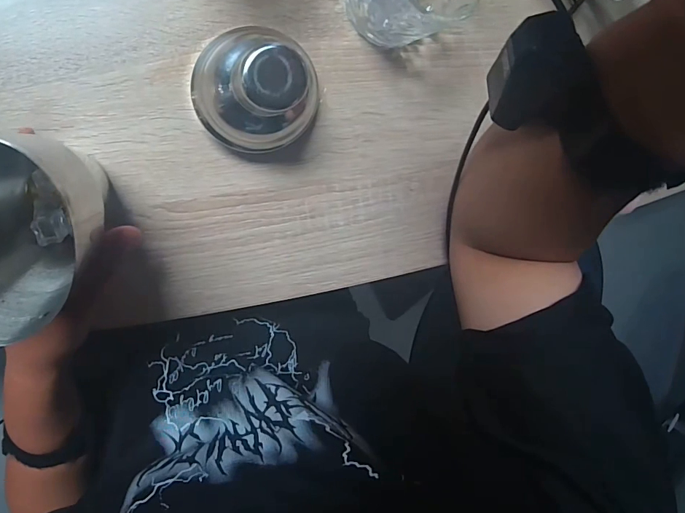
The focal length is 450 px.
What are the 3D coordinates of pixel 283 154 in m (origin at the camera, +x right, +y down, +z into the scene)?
(-0.041, -0.072, 0.310)

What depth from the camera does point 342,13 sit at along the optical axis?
301 millimetres

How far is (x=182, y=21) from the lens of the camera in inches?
10.32

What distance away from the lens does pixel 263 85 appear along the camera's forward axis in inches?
8.58

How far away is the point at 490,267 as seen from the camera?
300 mm

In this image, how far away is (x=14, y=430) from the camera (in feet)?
0.838

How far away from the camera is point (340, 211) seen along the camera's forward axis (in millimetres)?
337

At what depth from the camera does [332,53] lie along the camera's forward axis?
12.05 inches

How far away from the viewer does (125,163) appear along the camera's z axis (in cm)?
27.3

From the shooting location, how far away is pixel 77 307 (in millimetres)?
227

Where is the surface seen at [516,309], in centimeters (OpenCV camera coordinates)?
(11.2, 3.5, 26.9)
